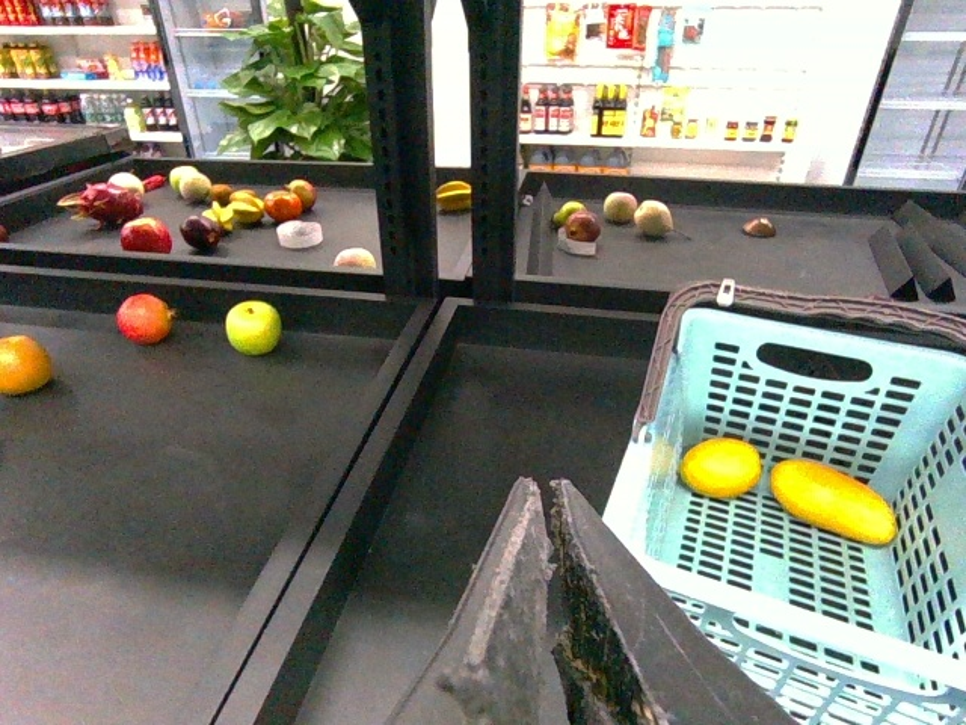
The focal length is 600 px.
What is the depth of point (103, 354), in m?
0.950
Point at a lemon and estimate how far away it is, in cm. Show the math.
Location: (722, 467)
Endpoints: (721, 438), (721, 497)
Span in pixels = 497 - 438 = 59 px
True span: about 6.3 cm
Depth = focal length * true span / span in pixels = 600 * 6.3 / 59 = 64.1 cm
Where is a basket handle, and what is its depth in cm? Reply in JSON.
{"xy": [883, 313], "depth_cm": 42.6}
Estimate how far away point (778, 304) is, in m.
0.449
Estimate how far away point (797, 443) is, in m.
0.657
